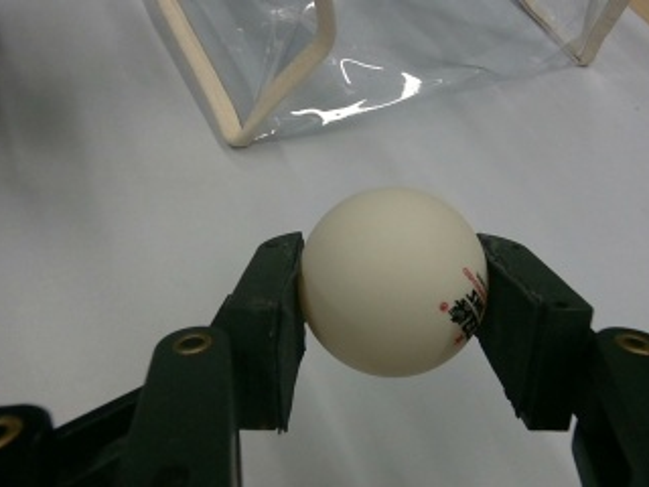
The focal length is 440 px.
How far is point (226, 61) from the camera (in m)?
0.244
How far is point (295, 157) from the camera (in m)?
0.217
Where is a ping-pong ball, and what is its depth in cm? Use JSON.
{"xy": [392, 279], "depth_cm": 6.9}
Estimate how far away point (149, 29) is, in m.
0.248
